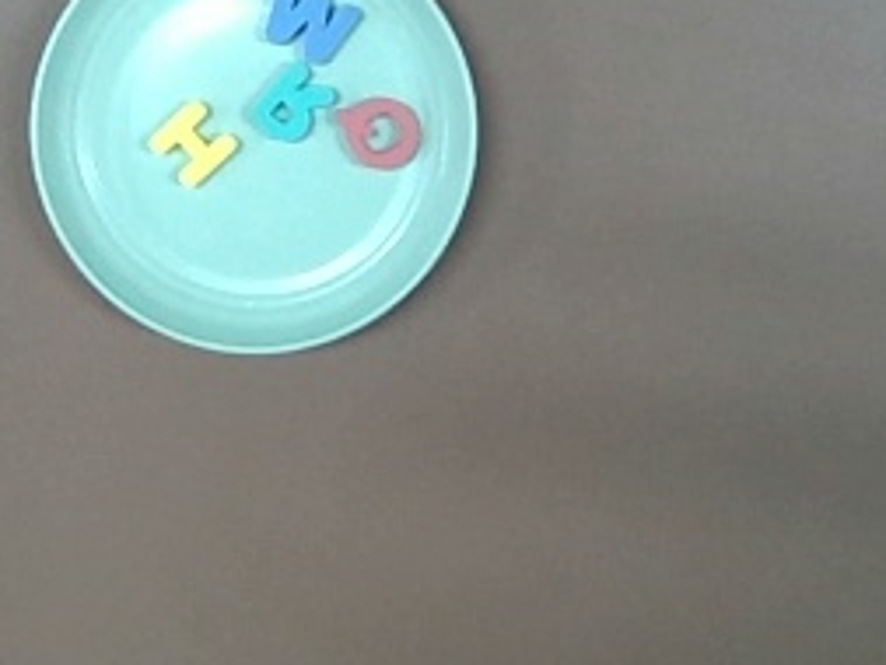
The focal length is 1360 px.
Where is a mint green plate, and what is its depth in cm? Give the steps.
Location: (299, 243)
Edges: (33, 131), (474, 131)
Size in pixels = 474 − 33 = 441 px
True size ≈ 19.8 cm
Distance = focal length × true size ÷ size in pixels = 1360 × 19.8 ÷ 441 = 61.1 cm
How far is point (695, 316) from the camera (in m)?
0.64
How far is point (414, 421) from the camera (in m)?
0.65
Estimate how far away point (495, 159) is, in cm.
62.8
